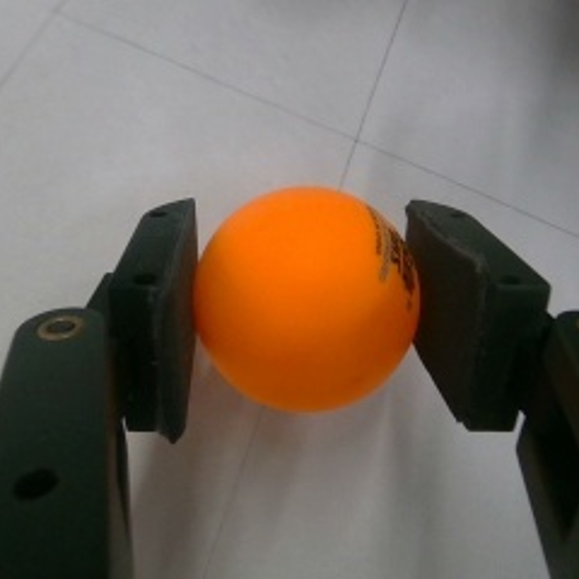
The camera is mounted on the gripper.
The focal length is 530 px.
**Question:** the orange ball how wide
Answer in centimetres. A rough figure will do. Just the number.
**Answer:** 3

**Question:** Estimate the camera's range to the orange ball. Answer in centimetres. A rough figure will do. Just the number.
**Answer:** 7

